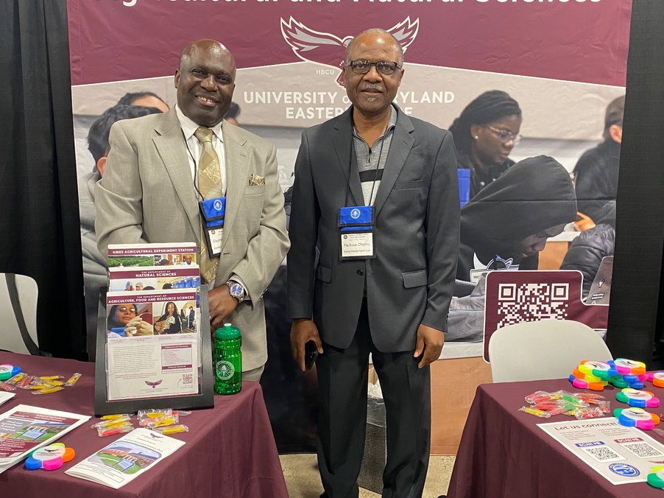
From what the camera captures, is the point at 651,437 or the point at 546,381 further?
the point at 546,381

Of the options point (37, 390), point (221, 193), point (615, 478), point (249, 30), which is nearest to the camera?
point (615, 478)

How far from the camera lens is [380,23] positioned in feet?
9.43

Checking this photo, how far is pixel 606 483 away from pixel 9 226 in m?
2.94

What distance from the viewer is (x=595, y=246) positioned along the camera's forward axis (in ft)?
10.2

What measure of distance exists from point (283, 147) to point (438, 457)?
1.73 metres

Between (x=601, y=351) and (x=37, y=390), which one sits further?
(x=601, y=351)

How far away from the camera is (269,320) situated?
3.13 metres

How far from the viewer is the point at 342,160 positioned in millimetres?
2144

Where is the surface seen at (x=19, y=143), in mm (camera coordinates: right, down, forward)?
(-1598, -540, 3106)

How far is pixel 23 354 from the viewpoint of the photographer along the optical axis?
77.7 inches

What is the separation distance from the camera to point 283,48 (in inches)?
113

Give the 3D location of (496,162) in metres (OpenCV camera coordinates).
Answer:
(0.78, -0.41, 3.02)

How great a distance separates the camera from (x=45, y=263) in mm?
3165

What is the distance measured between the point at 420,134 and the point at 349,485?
50.9 inches

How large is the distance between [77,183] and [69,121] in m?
0.38

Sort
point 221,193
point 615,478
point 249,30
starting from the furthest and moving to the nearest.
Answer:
point 249,30, point 221,193, point 615,478

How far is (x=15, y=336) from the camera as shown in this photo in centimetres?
243

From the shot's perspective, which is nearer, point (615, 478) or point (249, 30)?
point (615, 478)

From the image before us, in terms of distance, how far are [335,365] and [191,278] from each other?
84 cm

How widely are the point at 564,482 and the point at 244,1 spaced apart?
2.33m

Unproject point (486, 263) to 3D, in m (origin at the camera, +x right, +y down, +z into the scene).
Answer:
(0.76, 0.07, 3.09)

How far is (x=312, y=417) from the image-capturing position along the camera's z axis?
3.20 meters
